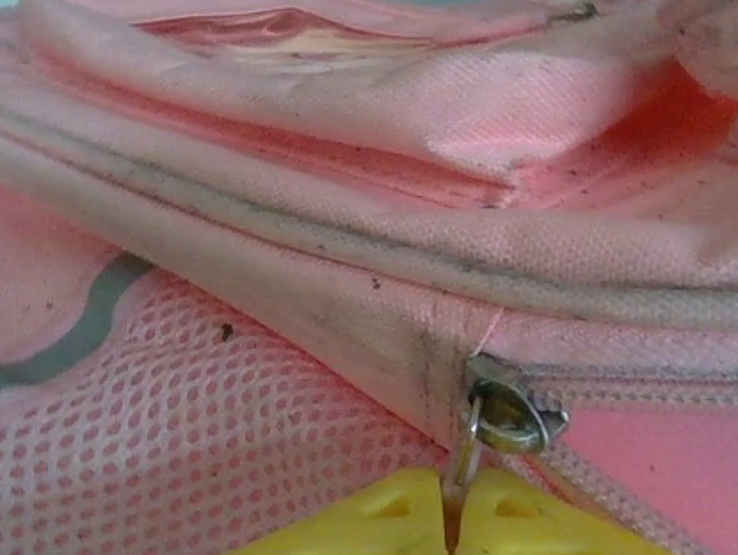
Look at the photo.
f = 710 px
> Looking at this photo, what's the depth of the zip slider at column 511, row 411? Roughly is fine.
4 in
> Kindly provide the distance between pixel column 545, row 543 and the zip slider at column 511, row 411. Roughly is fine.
1 in
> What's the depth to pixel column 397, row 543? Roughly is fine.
3 in
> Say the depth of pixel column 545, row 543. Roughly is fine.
3 in
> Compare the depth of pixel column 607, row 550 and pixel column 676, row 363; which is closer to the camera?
pixel column 607, row 550
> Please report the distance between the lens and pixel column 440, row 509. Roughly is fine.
3 in
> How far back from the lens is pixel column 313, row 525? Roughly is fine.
3 in
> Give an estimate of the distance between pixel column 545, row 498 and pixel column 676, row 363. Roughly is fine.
1 in
